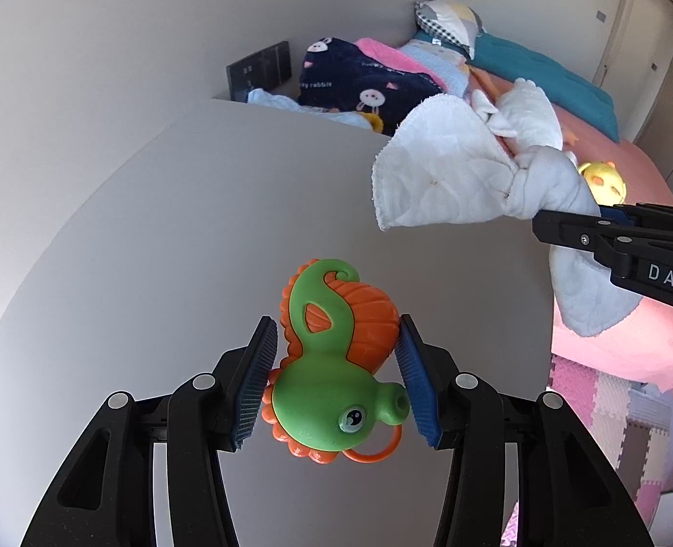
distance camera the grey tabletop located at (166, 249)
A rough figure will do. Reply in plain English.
I'd say 224 mm.
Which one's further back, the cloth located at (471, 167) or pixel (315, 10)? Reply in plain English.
The farther one is pixel (315, 10).
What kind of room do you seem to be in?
I seem to be in a bedroom, next to a bed with pink bedding.
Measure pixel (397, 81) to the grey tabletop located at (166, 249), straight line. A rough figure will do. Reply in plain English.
About 453 mm apart.
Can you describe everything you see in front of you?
A green and orange seahorse-shaped toy is between the black jaws of my gripper, above a smooth grey surface. On the right, another black gripper is holding a white cloth. Behind them is a bed with pink bedding, a teal cushion and a few soft items, and there are foam mats on the floor.
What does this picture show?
It shows a green and orange seahorse toy between two gripper jaws over a grey surface, with a second gripper holding a white cloth and a bed in the background.
